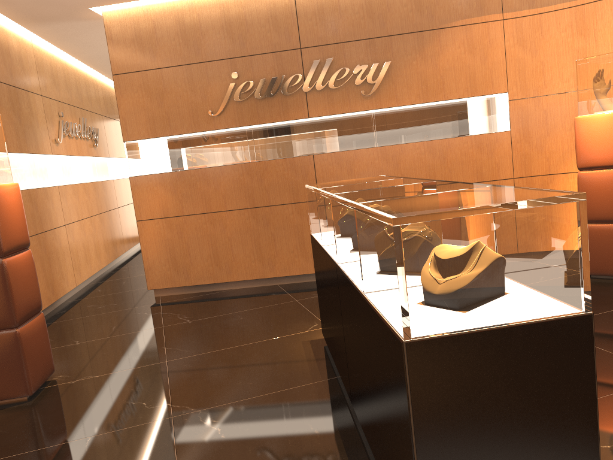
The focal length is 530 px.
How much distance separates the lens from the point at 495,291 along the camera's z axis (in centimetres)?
160

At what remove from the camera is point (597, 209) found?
4785 millimetres

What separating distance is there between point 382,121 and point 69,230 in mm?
4350

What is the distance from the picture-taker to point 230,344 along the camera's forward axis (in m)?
4.34

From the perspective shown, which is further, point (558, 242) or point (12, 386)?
point (12, 386)

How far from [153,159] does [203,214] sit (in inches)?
33.4

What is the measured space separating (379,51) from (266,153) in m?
1.64

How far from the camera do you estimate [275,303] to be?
5.42 m

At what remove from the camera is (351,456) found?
8.30ft

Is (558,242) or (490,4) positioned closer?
(558,242)

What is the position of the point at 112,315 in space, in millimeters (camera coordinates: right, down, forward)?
(-2082, 924, 5707)

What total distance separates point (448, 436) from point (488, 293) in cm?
46

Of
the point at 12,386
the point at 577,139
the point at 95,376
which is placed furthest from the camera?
the point at 577,139

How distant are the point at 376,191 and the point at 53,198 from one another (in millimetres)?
5413

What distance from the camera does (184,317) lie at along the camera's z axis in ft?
17.4

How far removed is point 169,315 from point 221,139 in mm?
2026

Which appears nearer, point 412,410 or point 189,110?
point 412,410

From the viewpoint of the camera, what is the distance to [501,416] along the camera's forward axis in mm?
1648

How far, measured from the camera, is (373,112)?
5.80 m

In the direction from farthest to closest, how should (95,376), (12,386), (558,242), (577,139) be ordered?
(577,139) > (95,376) > (12,386) > (558,242)

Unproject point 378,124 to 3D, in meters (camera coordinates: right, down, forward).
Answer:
(0.79, -1.16, 5.81)

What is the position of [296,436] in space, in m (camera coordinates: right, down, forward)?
(-0.05, 1.08, 2.77)

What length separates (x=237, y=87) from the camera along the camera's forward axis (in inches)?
231
